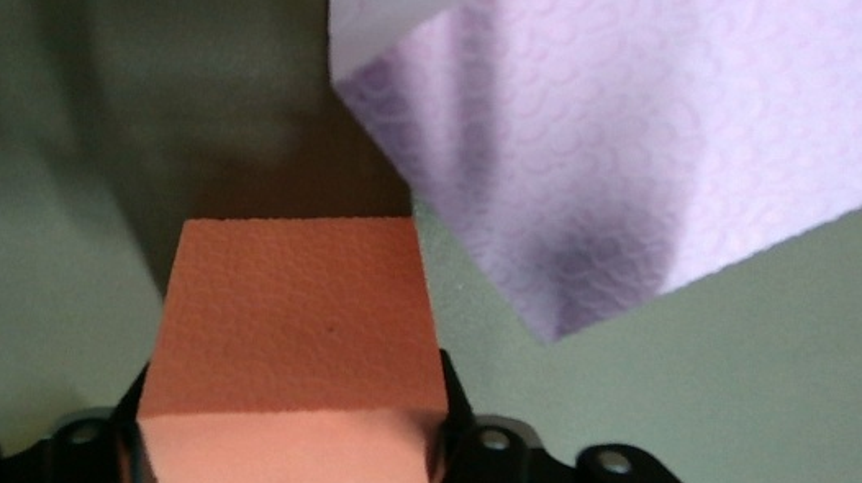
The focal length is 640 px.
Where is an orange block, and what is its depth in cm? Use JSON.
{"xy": [294, 408], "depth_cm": 11.6}
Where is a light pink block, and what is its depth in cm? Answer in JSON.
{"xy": [598, 23], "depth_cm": 7.3}
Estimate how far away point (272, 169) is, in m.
0.16
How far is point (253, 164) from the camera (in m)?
0.15
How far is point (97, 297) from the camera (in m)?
0.18
